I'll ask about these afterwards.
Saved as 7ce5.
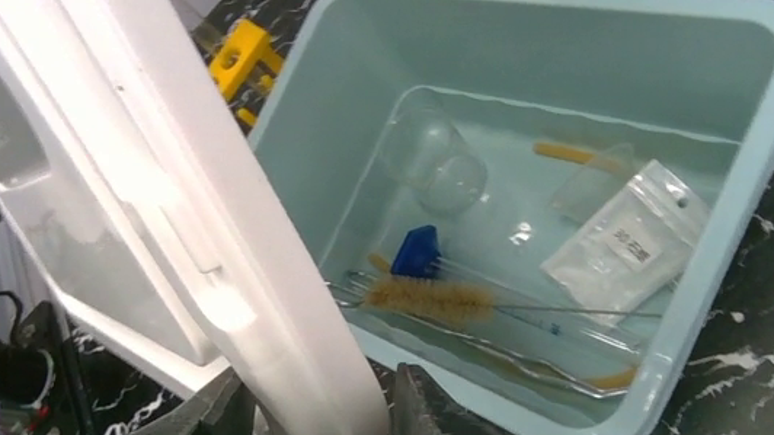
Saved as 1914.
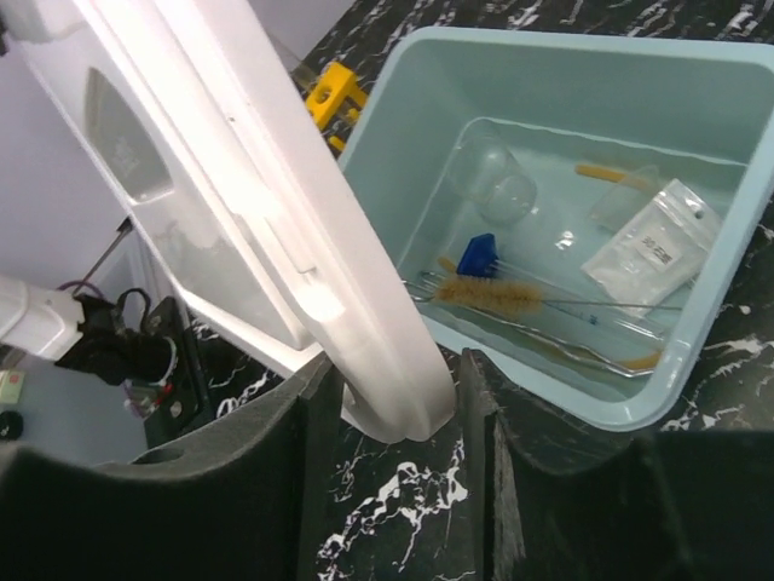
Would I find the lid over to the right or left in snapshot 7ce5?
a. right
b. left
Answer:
b.
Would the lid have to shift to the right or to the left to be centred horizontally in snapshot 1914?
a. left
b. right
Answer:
b.
